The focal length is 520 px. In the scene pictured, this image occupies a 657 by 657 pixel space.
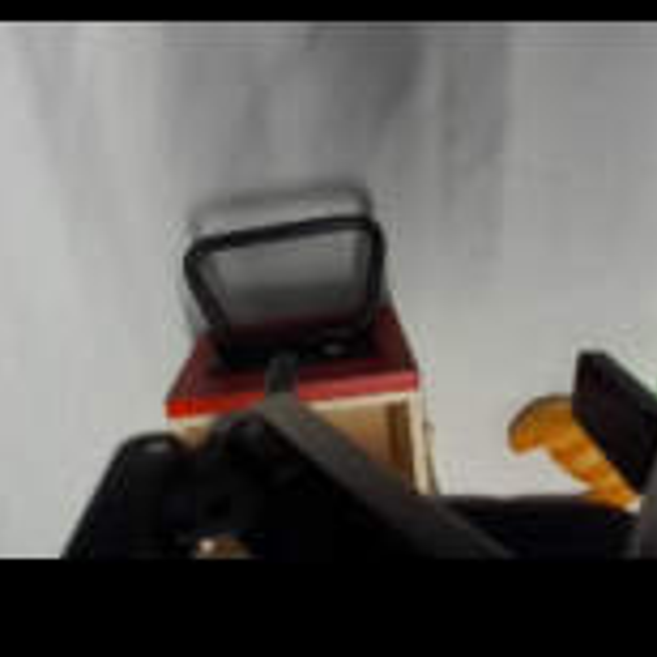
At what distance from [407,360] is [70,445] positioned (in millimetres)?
247

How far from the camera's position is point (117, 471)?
0.10m

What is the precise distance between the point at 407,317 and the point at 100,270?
183mm

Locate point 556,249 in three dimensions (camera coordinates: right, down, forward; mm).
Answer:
(134, -46, 298)

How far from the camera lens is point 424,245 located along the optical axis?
0.968 ft

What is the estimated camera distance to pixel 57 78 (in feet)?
0.82

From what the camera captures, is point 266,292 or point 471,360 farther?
point 471,360

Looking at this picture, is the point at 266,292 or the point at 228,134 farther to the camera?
the point at 266,292

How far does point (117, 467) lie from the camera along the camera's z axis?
9.8 centimetres

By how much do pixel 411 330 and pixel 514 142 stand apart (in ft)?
0.40

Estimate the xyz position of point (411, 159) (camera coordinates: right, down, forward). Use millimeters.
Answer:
(45, -91, 273)

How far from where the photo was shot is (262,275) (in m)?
0.30

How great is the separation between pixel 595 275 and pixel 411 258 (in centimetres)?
11.2

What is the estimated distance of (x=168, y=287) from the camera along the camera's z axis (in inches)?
11.98

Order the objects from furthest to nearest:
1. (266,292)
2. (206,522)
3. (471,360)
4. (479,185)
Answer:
1. (471,360)
2. (266,292)
3. (479,185)
4. (206,522)

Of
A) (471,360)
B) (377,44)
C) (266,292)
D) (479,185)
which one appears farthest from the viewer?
(471,360)

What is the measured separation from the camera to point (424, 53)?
0.25m

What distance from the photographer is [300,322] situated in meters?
0.30

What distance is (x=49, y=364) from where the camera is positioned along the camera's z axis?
0.33 metres

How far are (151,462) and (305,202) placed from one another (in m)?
0.21

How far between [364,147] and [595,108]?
0.401ft

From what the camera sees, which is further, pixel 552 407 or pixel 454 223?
pixel 552 407

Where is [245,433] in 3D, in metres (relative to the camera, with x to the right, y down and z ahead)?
(-0.017, 0.021, 0.108)
